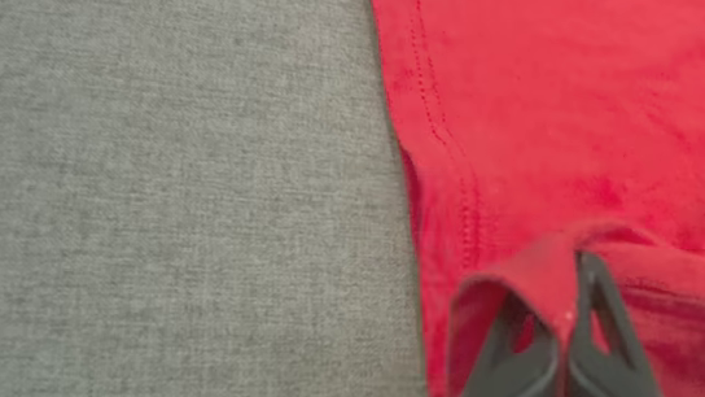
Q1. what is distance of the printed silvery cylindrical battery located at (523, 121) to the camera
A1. Printed silvery cylindrical battery not found

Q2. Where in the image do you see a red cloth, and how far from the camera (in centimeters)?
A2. (594, 78), 22.1 cm

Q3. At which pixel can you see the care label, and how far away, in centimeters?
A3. Care label not visible

